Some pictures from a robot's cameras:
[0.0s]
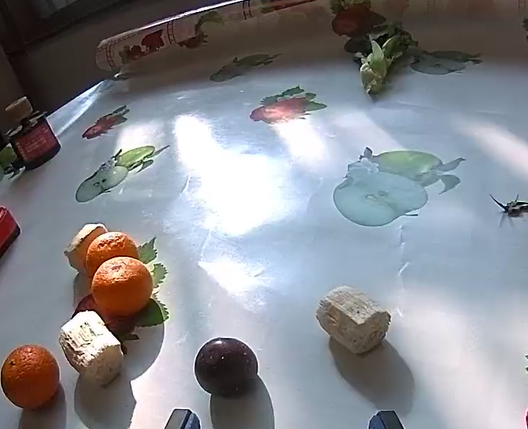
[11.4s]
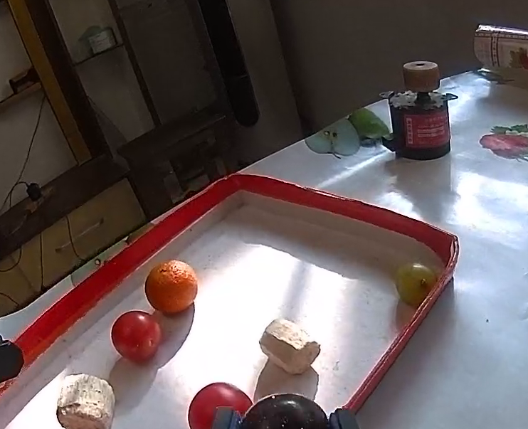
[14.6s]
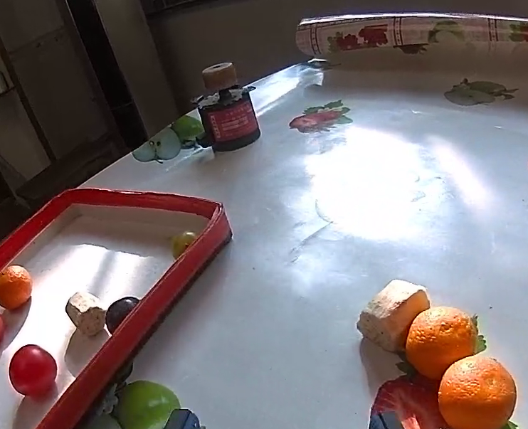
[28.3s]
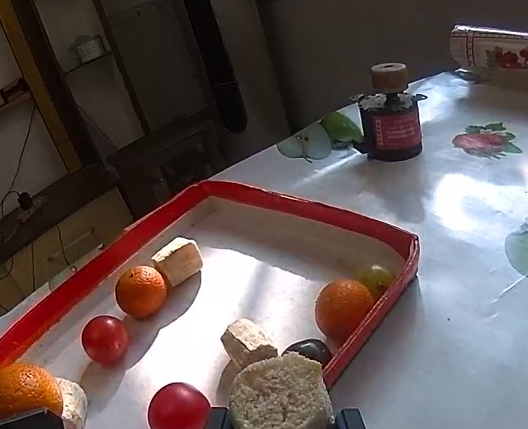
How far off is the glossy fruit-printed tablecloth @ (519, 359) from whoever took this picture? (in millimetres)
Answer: The camera is 198 millimetres from the glossy fruit-printed tablecloth @ (519, 359).
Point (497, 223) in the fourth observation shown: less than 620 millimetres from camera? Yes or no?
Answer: Yes.
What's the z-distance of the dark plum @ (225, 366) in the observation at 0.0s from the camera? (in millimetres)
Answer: Maybe 178 millimetres.
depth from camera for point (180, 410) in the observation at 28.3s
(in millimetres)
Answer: About 192 millimetres.
